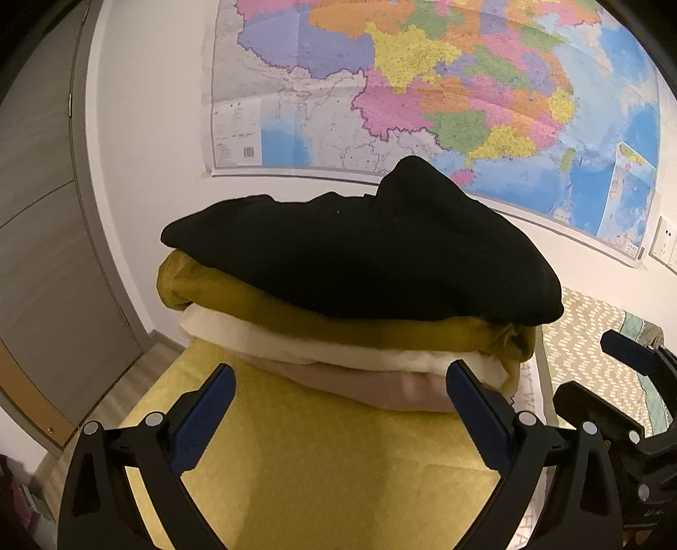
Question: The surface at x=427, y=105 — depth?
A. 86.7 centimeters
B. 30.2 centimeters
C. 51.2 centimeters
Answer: B

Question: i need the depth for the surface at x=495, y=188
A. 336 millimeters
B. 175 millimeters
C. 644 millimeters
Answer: A

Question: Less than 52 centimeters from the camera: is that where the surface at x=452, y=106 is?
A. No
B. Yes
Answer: B

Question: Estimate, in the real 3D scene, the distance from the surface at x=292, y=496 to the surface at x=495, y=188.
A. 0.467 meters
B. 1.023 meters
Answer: A

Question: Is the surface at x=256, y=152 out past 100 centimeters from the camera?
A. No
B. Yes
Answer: A

